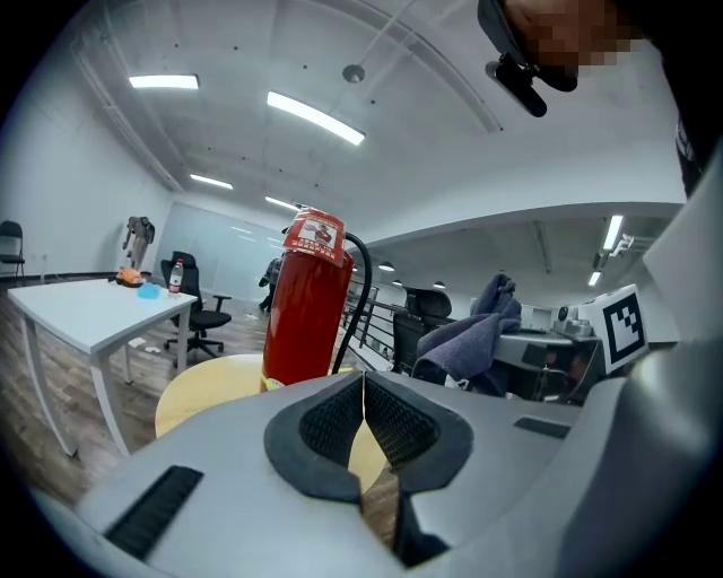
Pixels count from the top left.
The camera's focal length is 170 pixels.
Input: which is deeper the fire extinguisher at (x=304, y=307) or the point at (x=279, y=218)
Output: point at (x=279, y=218)
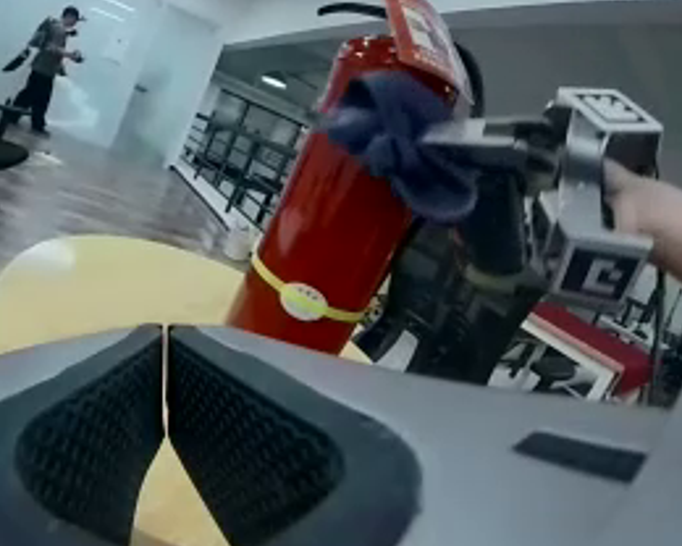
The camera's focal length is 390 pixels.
Input: which is deeper the extinguisher at (x=360, y=182) or the point at (x=305, y=6)
Output: point at (x=305, y=6)
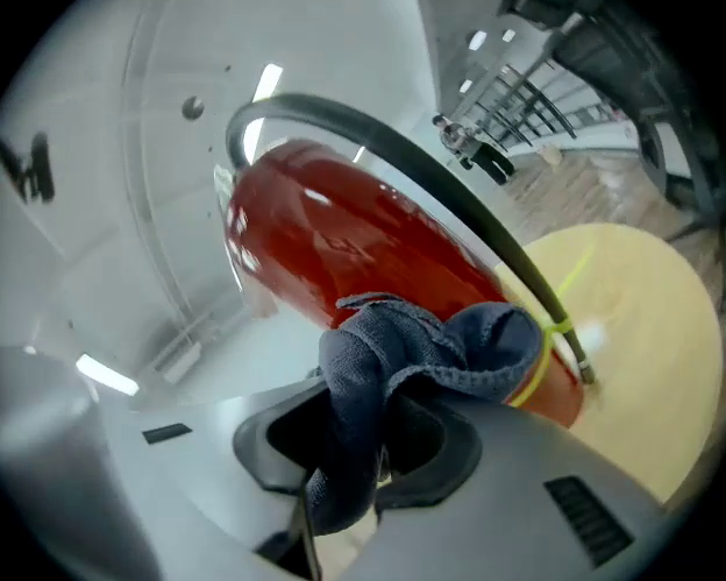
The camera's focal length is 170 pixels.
Input: which is deeper the point at (x=239, y=305) or the point at (x=511, y=200)
Output: point at (x=239, y=305)
